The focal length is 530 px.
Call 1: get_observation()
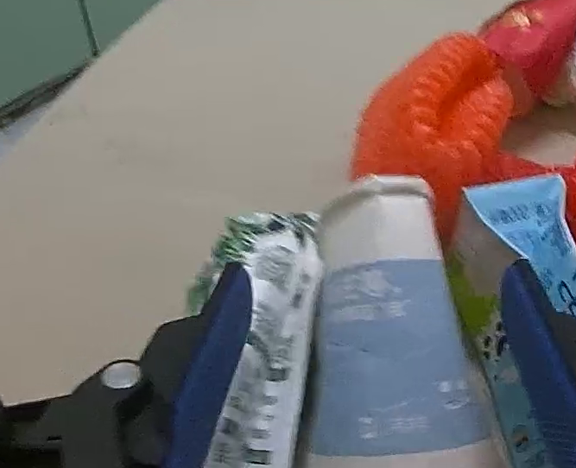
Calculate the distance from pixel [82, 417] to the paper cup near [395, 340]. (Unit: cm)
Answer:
6.7 cm
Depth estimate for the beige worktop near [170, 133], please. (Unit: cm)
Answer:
30.3 cm
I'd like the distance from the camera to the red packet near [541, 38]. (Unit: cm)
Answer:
23.0 cm
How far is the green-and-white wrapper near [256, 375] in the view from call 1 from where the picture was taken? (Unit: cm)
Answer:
14.7 cm
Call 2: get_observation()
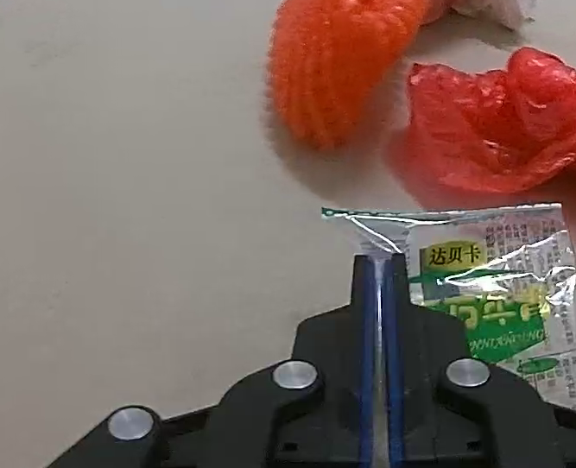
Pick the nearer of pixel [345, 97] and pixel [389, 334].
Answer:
Pixel [389, 334]
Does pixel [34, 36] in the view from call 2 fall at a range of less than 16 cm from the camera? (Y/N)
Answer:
N
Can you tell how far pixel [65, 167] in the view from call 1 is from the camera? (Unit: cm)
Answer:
29.4 cm
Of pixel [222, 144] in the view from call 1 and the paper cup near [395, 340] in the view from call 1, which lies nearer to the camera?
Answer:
The paper cup near [395, 340] in the view from call 1
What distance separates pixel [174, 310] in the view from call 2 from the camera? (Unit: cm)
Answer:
16.8 cm
